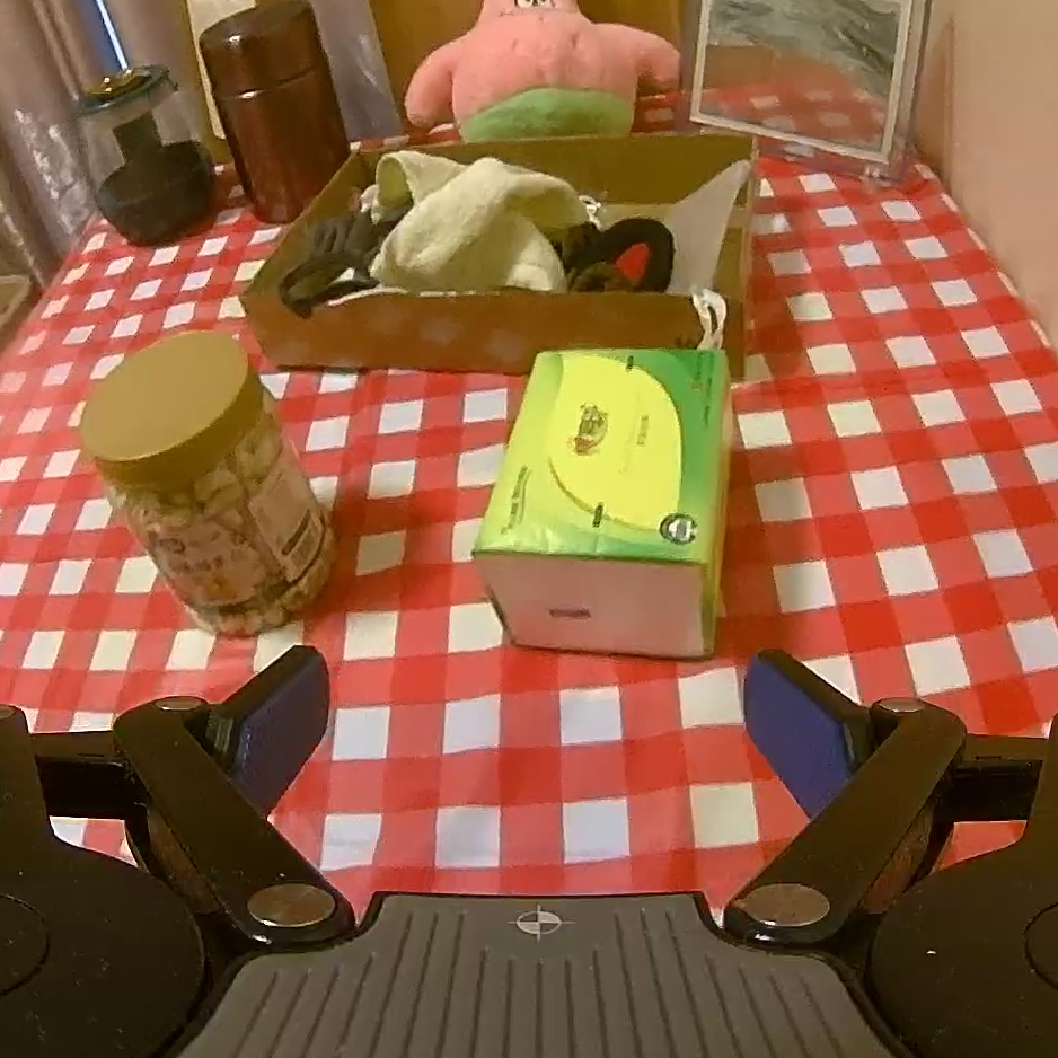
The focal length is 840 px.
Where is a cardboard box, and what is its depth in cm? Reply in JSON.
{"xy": [598, 543], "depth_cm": 33.4}
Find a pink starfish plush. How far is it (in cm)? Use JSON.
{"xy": [536, 69], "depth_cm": 64.6}
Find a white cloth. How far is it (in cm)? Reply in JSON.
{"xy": [473, 231], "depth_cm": 51.2}
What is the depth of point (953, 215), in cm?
58.9
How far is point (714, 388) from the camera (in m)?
0.387
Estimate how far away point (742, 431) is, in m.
0.476
